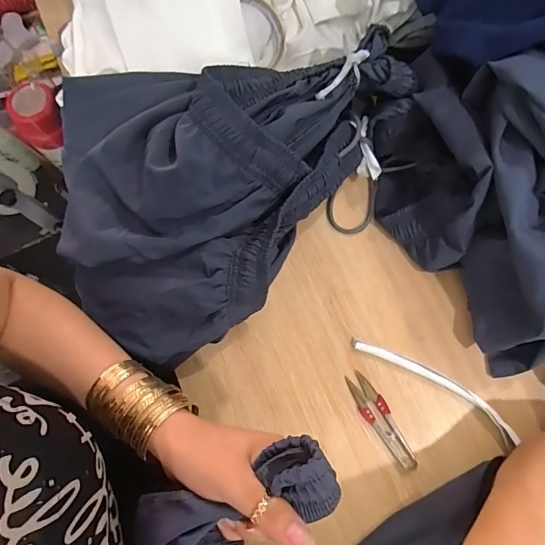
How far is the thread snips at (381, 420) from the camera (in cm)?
39.1
